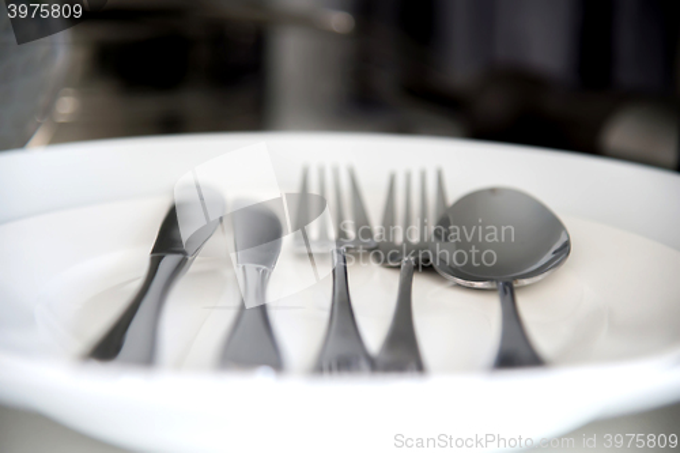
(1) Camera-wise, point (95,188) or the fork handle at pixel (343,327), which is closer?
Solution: the fork handle at pixel (343,327)
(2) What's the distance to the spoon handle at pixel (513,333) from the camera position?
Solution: 8.5 inches
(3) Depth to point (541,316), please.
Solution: 9.4 inches
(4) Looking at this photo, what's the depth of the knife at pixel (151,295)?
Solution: 9.3 inches
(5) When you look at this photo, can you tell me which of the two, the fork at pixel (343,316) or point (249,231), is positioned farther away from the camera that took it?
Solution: point (249,231)
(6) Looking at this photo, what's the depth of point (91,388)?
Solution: 6.3 inches
